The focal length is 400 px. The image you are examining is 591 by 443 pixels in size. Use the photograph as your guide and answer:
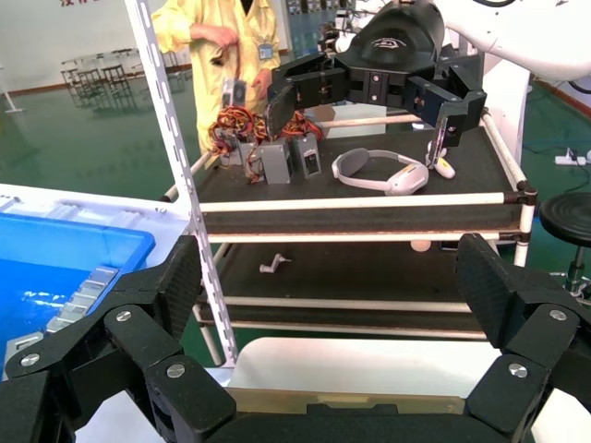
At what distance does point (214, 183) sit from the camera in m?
1.451

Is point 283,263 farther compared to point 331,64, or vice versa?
point 283,263

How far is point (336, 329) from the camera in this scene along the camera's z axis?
4.217 feet

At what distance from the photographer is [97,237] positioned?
0.533 metres

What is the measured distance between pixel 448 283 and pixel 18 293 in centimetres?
125.0

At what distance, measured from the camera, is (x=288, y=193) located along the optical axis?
132.6 centimetres

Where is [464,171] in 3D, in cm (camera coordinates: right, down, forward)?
(53.4, -15.9, 125.3)

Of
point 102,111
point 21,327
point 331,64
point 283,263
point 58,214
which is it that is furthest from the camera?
point 102,111

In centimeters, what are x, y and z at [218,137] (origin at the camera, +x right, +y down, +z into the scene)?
(-28.5, -31.3, 150.0)

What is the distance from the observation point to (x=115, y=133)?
4.514m

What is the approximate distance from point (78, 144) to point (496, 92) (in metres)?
4.034

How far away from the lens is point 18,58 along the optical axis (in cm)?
534.5

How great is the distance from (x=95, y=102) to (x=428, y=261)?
529.0cm

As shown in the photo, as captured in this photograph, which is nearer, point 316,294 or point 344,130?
point 316,294

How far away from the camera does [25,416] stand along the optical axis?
7.7cm

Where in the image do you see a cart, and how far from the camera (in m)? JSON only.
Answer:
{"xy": [355, 199], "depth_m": 1.099}

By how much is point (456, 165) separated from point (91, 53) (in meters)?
5.570

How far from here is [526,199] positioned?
98.1 cm
